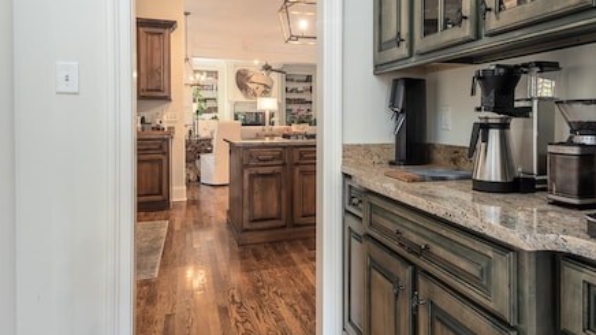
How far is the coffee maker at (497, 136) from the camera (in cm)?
142.2
